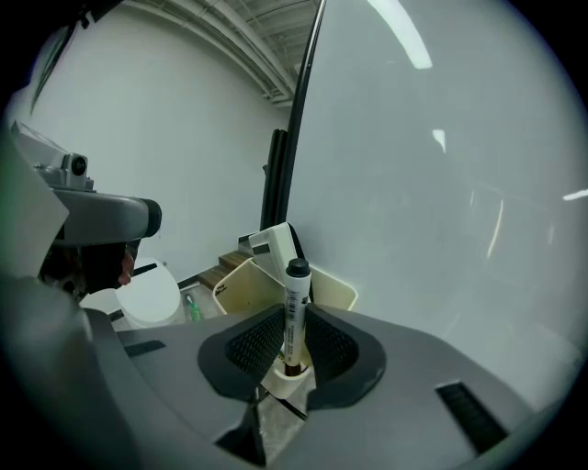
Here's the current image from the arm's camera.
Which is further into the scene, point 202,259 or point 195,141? Point 202,259
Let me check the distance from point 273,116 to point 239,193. 1476 millimetres
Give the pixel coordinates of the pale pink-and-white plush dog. This photo doesn't show any pale pink-and-white plush dog.
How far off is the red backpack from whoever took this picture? I can't answer that: there isn't a red backpack in the photo.
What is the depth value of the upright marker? 99 millimetres
